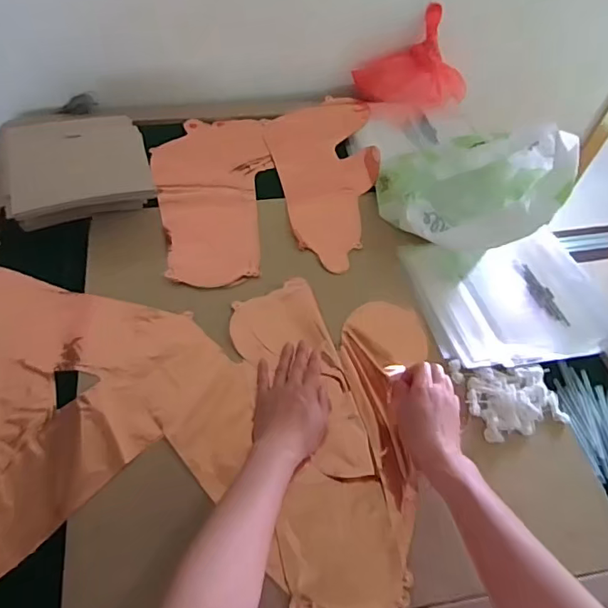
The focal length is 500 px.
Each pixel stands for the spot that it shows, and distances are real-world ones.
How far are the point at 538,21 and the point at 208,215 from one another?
840mm

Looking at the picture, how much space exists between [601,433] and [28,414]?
2.299 ft

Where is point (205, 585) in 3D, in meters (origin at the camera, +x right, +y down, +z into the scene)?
(-0.078, 0.219, 0.399)

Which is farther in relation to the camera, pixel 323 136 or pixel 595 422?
pixel 323 136

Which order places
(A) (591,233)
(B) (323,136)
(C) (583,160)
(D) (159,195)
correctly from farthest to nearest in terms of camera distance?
(A) (591,233) → (C) (583,160) → (B) (323,136) → (D) (159,195)

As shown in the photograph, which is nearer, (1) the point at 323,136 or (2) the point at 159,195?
(2) the point at 159,195

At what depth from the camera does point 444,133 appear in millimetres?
989

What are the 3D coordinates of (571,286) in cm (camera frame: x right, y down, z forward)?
(39.2, -2.8, 76.7)

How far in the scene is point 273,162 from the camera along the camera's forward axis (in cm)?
89.3

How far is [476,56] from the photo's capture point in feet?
3.543

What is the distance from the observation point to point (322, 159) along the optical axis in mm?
912

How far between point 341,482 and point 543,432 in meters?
0.273

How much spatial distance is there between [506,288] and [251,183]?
44.3 cm

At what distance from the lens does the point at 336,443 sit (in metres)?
0.603

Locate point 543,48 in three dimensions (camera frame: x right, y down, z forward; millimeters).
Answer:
(523, -564, 1103)

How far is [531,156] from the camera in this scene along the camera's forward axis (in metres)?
0.762

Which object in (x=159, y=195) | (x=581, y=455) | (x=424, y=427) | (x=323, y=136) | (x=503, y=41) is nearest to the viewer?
(x=424, y=427)

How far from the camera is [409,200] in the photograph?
71.7cm

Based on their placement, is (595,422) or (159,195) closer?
(595,422)

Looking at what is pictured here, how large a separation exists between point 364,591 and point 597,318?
49.2 centimetres

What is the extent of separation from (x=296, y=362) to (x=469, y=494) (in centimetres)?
24.6

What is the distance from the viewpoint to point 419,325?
716 millimetres

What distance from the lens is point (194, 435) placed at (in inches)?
23.14
